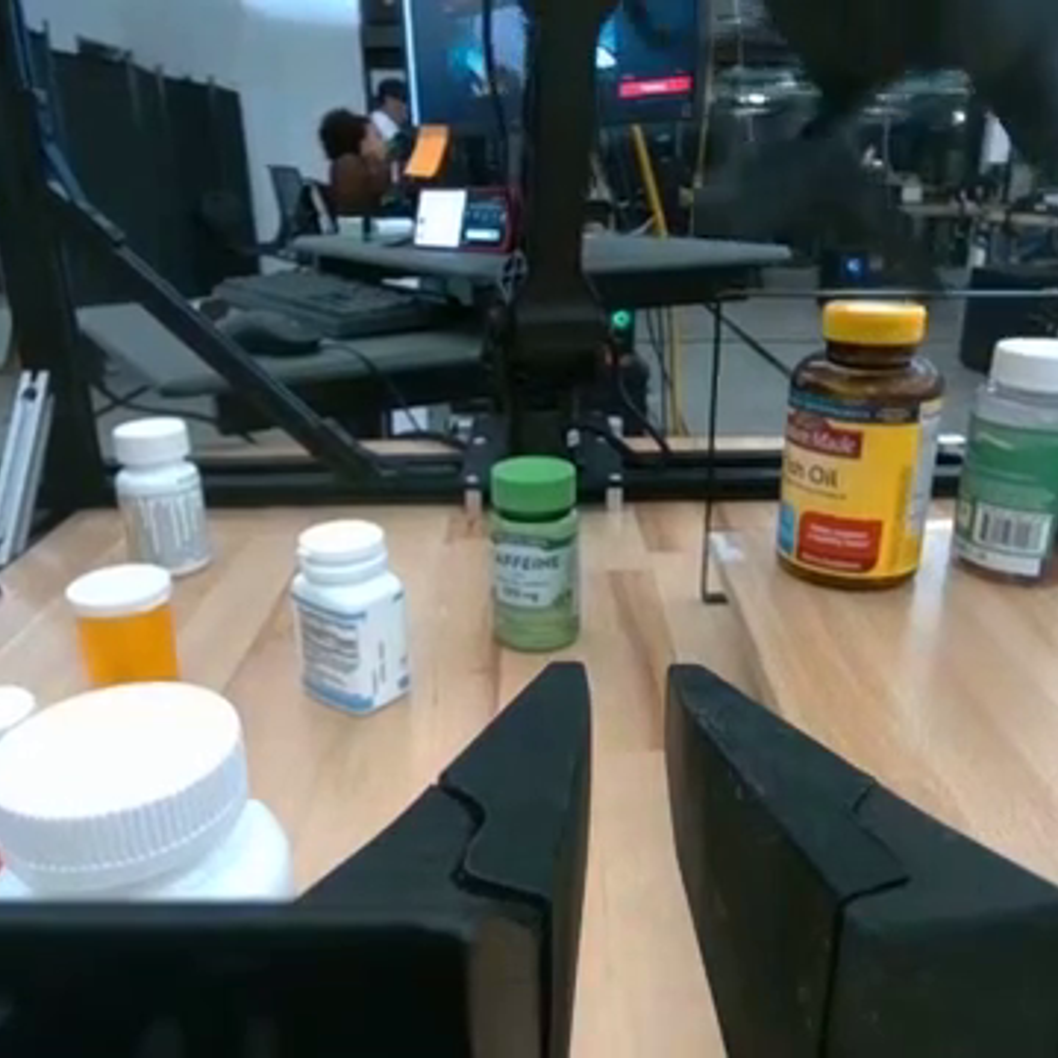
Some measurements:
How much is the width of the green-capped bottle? Roughly 43 mm.
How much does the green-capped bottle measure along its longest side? Roughly 104 mm.
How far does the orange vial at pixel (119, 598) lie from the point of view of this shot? Roughly 426 mm.
